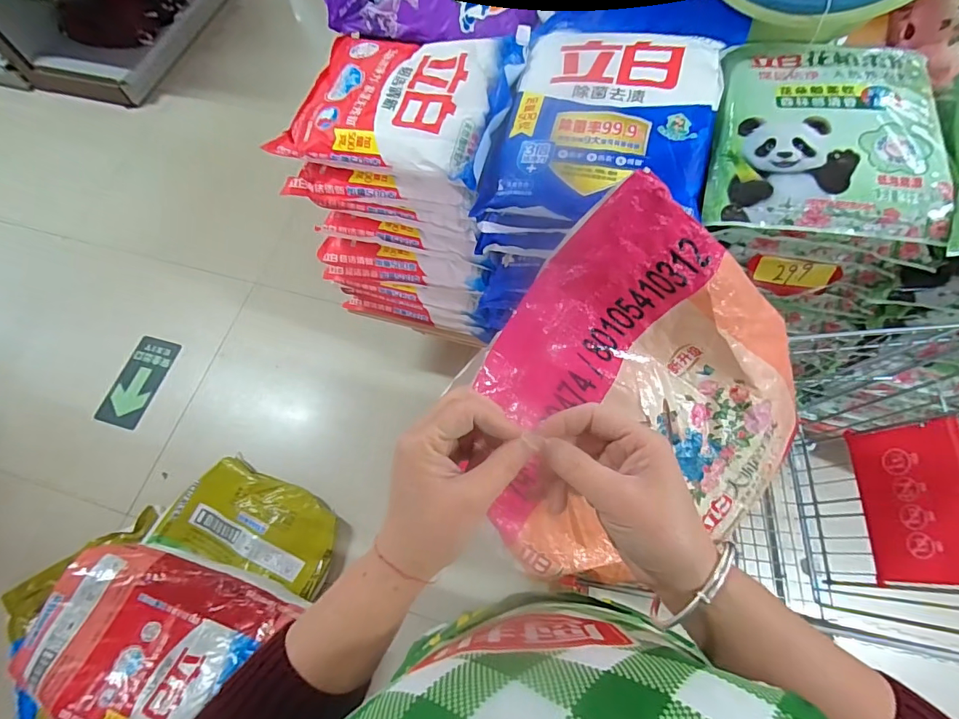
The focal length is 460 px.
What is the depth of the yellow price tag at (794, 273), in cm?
77.7
